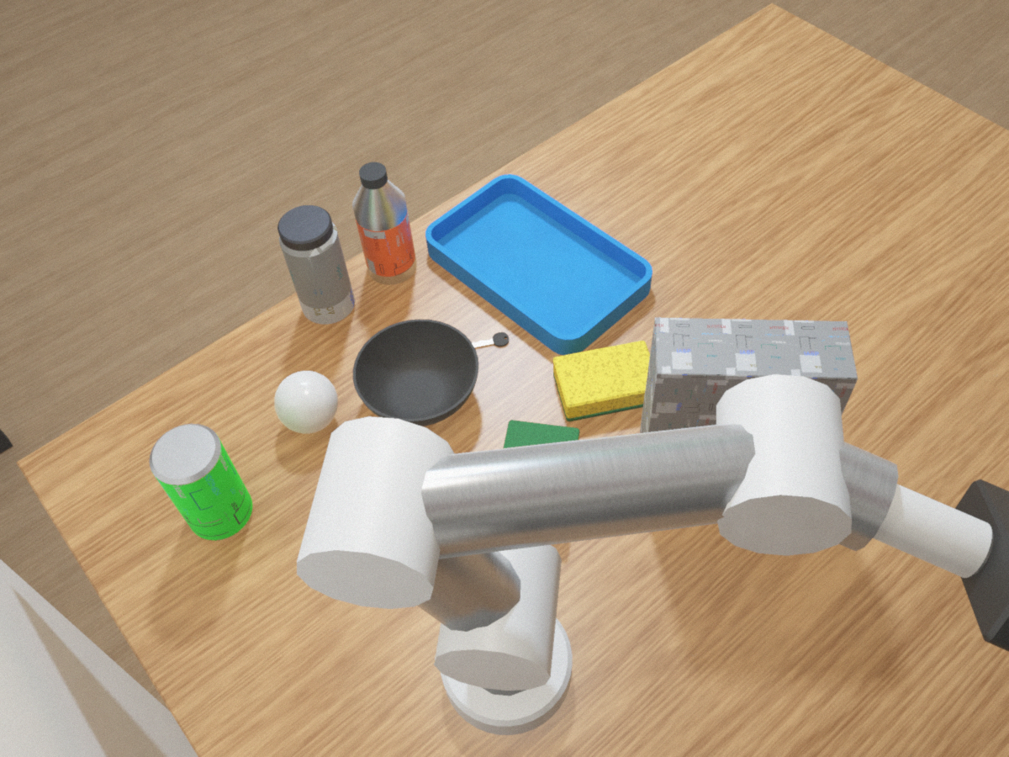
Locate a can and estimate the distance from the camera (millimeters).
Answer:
[201, 481], 864 millimeters

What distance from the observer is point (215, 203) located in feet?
8.520

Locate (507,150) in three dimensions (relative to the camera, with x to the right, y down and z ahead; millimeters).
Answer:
(8, -645, 2670)

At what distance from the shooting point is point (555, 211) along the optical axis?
1178 millimetres

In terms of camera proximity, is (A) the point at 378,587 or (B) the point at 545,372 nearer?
(A) the point at 378,587

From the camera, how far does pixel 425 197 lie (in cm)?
257.3

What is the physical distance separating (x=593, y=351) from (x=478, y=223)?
0.266 metres

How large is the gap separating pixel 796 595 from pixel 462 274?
52.0cm

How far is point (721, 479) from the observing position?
635 millimetres

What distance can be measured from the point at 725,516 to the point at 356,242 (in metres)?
1.966

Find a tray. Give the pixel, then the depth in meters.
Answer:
[539,263], 1.149 meters

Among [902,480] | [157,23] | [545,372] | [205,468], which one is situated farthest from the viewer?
[157,23]

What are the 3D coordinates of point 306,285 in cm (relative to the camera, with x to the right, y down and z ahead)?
(-22.0, -10.3, 105.1)

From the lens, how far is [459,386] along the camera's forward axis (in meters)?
1.038

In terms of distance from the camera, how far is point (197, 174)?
2.669 m

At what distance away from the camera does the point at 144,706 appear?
137.7 cm

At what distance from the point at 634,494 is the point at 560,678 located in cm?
27.0

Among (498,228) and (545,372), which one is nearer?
(545,372)

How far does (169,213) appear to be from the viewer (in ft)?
8.471
